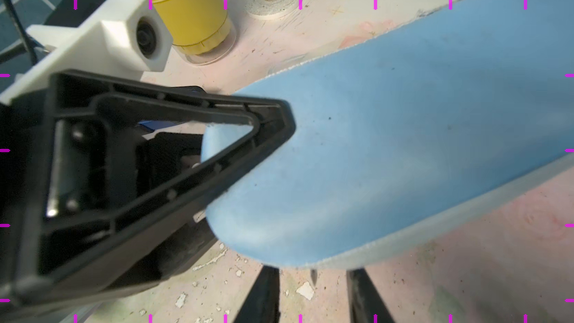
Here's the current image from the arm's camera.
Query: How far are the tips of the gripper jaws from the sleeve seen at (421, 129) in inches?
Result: 2.6 in
